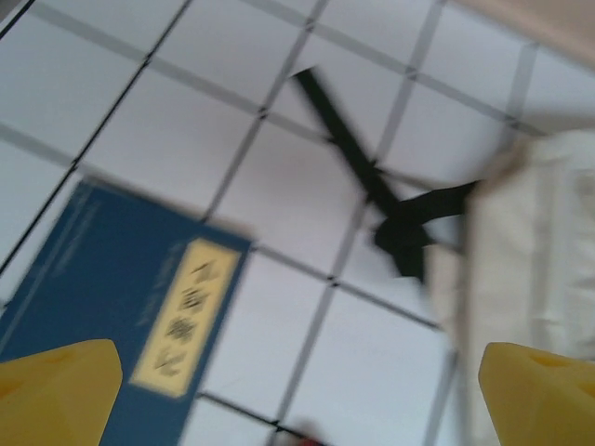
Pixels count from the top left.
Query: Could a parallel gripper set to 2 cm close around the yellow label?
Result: nope
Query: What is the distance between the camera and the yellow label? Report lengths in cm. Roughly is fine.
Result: roughly 22 cm
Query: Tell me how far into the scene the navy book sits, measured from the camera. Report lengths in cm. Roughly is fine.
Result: roughly 23 cm
